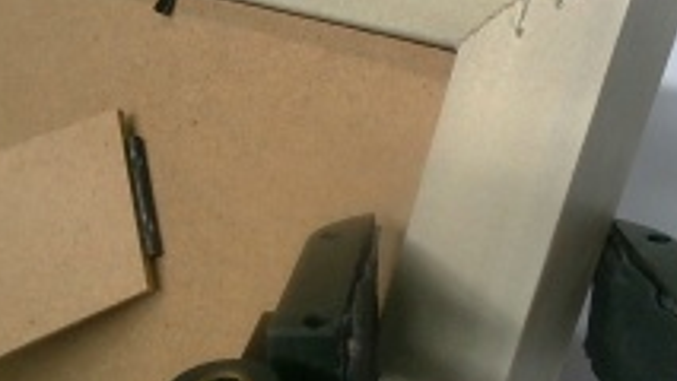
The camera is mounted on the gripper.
How far is the spot at pixel <462, 11> located from the spot at pixel <259, 217>, in millimeters? Answer in JSON.
Answer:
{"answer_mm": 68}
How far is the spot at pixel <154, 350> located from the spot at pixel <541, 112>, in millimeters? Answer in JSON.
Answer:
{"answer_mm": 126}
How far is the spot at pixel <33, 204> located from the spot at pixel <128, 252>, in millimeters? Answer in JSON.
Answer:
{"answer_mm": 27}
Check whether the distance from the camera to the spot at pixel <154, 350> exceeds 400 millimetres. Answer in JSON.
Answer:
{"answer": false}
Relative to the camera, is the spot at pixel <131, 290> farther off than the spot at pixel <259, 217>? Answer in JSON.
Answer:
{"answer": true}
Check whether the distance from the camera to the spot at pixel <541, 112> exceeds 190 millimetres. Answer in JSON.
Answer:
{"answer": false}
